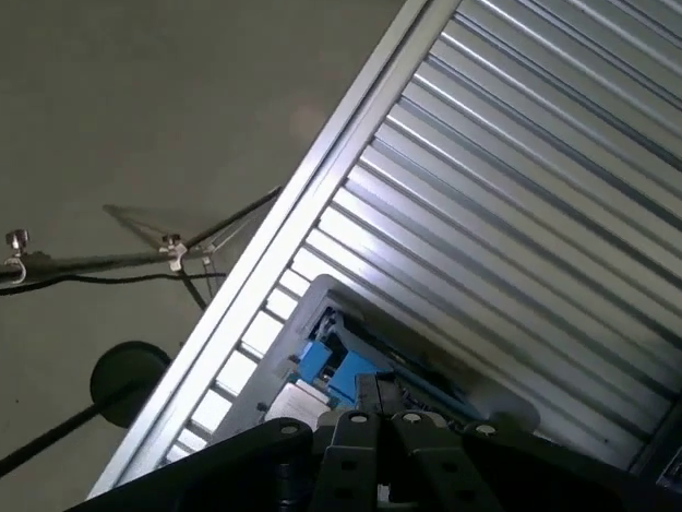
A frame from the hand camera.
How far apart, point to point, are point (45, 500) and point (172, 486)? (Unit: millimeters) 1569 millimeters
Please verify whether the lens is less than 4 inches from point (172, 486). yep
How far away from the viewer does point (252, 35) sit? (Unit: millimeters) 1152 millimeters
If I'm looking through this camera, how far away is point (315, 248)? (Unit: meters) 0.351 meters
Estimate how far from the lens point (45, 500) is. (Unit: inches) 48.4 inches
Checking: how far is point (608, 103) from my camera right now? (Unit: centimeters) 34.1 centimeters
